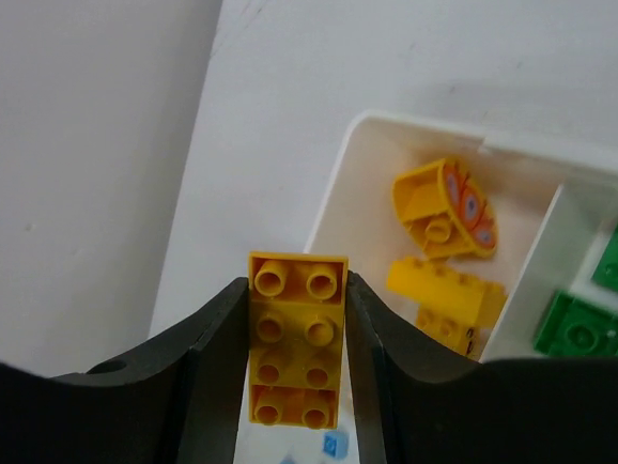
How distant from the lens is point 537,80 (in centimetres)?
24.4

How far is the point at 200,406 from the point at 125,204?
63.0cm

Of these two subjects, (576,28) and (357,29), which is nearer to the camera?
(576,28)

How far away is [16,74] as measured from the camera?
1.761ft

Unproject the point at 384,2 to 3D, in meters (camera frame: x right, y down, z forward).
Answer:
(0.064, -0.194, 0.353)

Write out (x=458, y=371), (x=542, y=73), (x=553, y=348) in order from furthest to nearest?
(x=542, y=73)
(x=553, y=348)
(x=458, y=371)

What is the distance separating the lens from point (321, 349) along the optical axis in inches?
5.36

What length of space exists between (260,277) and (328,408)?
0.05m

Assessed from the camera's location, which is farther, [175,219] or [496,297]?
[175,219]

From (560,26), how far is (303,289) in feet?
0.74

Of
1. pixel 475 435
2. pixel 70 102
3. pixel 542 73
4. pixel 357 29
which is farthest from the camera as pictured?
pixel 70 102

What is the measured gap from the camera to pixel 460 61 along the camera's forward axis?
0.29 metres

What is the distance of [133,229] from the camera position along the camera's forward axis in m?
0.66

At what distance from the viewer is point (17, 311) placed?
1.914 ft

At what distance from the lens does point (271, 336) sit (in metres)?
0.14

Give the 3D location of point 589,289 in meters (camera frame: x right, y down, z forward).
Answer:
(0.137, 0.028, 0.203)

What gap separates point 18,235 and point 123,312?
7.47 inches

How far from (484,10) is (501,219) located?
0.476 feet

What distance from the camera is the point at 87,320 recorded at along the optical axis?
64.3 centimetres

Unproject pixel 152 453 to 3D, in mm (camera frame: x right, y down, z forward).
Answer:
(-23, 33, 62)

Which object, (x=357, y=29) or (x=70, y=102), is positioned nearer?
(x=357, y=29)

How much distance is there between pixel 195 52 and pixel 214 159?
240 mm

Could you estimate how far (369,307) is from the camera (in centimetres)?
10.9
